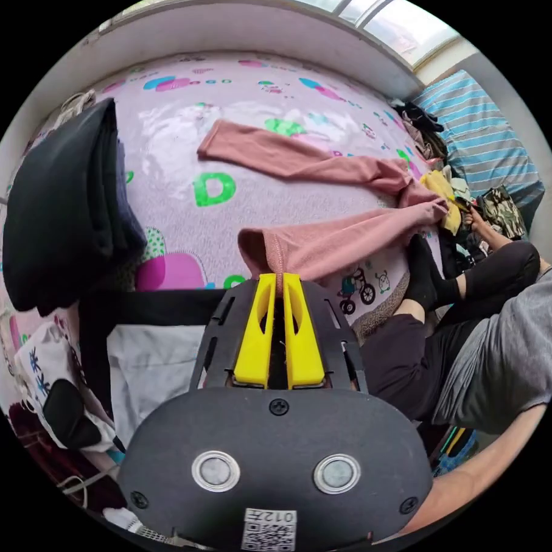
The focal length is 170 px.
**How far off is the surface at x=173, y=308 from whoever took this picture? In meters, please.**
That's 0.241 m.

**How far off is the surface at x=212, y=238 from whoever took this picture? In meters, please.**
That's 0.320 m.

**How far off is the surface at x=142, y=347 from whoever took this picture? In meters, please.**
That's 0.189 m.

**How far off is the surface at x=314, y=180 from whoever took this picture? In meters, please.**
That's 0.412 m.

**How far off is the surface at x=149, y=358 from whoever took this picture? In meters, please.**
That's 0.190 m.

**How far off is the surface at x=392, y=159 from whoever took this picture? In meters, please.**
That's 0.570 m.

